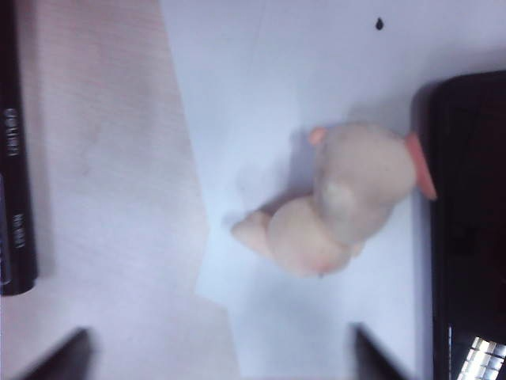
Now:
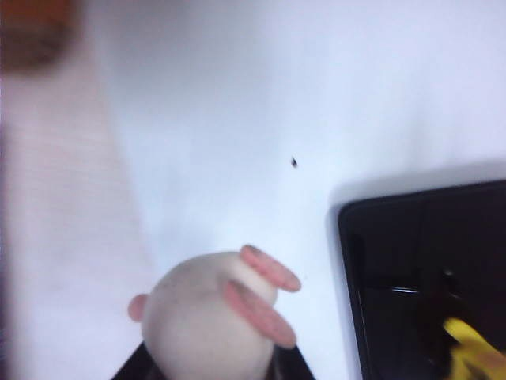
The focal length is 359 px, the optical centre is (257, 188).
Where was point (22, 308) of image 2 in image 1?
[43, 196]
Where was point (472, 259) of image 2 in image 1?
out of view
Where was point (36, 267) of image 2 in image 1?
[56, 151]
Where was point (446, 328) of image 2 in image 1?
out of view
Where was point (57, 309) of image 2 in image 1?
[81, 199]
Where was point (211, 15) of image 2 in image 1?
out of view
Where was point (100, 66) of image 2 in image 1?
out of view
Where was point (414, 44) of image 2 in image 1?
out of view
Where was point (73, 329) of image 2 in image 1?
[99, 222]
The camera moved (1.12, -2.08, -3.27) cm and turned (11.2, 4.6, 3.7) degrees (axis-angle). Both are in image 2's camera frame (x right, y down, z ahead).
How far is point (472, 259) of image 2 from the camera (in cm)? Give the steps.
Match in image 1: out of view, so can't triangulate
Estimated depth ≈ 14.7 cm
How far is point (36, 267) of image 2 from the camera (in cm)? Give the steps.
Match in image 1: (56, 151)
Lens distortion: small
Without the rotation = (56, 151) rotated by (-11.2, -4.6, -3.7) degrees = (16, 236)
Shift in y = 236 - 267 = -31 px
Pixels from centre = 236 - 188 = 48 px
Depth = (focal length × move down - pixels from centre × move ahead) / shift = (359 × (-2.08) - 48 × (-3.27)) / (-31) = (-746.72 - (-156.96)) / (-31) = -589.76 / (-31) = 19.0 cm
